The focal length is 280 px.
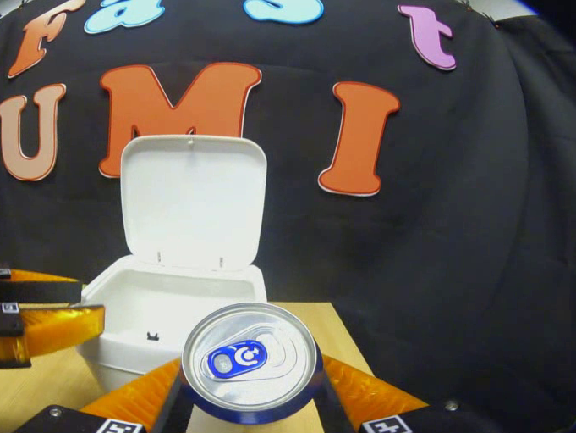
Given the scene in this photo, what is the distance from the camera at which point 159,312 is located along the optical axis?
371 millimetres

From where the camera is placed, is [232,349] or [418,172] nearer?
[232,349]

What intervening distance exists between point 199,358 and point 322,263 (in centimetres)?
60.7

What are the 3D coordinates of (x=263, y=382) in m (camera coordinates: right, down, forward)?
(-0.008, 0.082, 0.098)

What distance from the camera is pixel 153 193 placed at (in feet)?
1.05

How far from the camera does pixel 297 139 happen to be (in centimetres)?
55.7

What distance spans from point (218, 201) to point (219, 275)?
11.3 cm

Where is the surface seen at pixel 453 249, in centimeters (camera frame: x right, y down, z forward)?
(43.5, 8.1, 60.5)

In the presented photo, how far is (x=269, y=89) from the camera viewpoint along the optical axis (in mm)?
506

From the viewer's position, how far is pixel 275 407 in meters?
0.09

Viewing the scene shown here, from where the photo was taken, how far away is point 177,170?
31.6 centimetres

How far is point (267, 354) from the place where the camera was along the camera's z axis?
108 millimetres

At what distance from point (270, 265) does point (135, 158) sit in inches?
18.44

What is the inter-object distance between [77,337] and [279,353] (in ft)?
0.52

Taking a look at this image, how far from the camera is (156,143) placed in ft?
0.98

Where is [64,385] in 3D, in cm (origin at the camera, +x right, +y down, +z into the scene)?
(-41.3, 35.5, 27.8)

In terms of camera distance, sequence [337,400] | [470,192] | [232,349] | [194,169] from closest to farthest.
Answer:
1. [337,400]
2. [232,349]
3. [194,169]
4. [470,192]

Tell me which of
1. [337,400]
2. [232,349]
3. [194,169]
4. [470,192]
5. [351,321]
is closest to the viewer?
[337,400]

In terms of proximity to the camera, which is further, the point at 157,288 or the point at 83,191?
the point at 83,191

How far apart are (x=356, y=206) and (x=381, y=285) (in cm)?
29.4

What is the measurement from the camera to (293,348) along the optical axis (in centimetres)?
11.2

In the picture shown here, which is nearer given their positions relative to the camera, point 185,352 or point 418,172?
point 185,352

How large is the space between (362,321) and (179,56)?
0.95 metres
